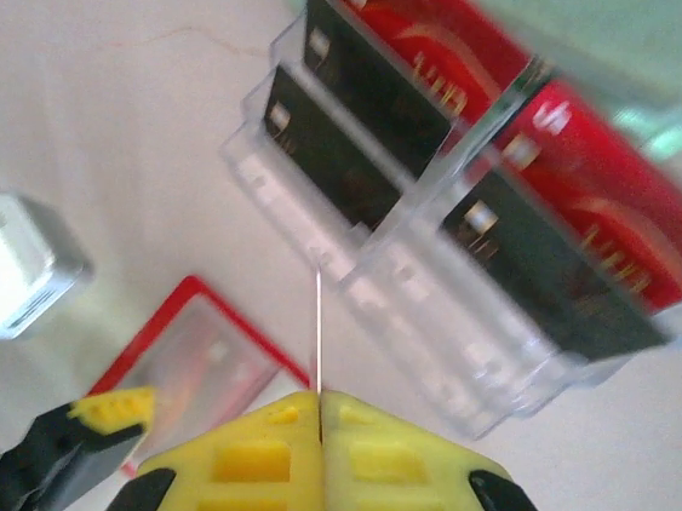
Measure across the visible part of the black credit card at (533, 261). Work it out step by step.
True size ≈ 8.4 cm
Edge pixels: (468, 195), (625, 353)
Size in the image = √((625 - 468)² + (353 - 195)²) = 223 px
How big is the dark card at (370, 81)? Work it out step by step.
True size ≈ 8.3 cm
Edge pixels: (306, 15), (437, 150)
Size in the image = √((437 - 306)² + (150 - 15)²) = 188 px
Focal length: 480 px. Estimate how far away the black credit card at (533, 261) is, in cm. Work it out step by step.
Distance = focal length × true size / size in the image = 480 × 8.4 / 223 = 18.1 cm
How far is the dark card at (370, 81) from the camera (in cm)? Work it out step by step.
Distance = focal length × true size / size in the image = 480 × 8.3 / 188 = 21.2 cm
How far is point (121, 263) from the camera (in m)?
0.287
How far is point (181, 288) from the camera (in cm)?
27.9
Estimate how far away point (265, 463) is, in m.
0.073
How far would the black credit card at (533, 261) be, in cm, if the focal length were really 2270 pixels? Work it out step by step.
Distance = focal length × true size / size in the image = 2270 × 8.4 / 223 = 85.5 cm
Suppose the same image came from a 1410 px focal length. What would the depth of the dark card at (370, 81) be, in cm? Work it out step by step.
Distance = focal length × true size / size in the image = 1410 × 8.3 / 188 = 62.3 cm
